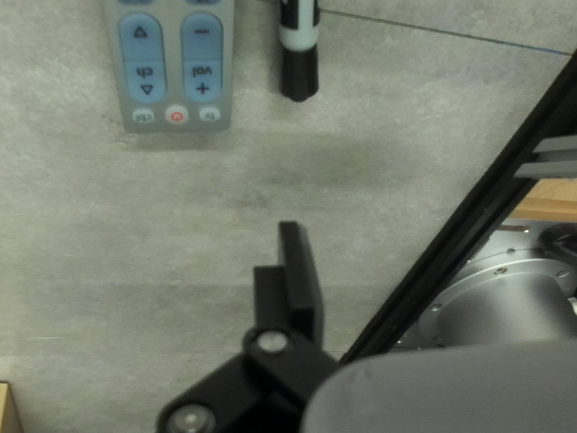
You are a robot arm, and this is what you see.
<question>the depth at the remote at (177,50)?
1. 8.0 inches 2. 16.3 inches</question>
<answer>1</answer>
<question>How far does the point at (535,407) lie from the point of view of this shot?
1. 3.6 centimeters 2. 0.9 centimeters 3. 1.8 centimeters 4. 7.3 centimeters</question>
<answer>4</answer>
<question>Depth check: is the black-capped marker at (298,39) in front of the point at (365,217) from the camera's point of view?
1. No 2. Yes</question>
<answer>2</answer>
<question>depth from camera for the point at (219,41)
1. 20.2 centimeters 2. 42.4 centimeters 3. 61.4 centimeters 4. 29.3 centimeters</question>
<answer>1</answer>
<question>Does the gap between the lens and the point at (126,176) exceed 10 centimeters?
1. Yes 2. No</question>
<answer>1</answer>
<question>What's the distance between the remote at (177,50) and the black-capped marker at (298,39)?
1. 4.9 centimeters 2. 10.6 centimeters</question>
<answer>1</answer>
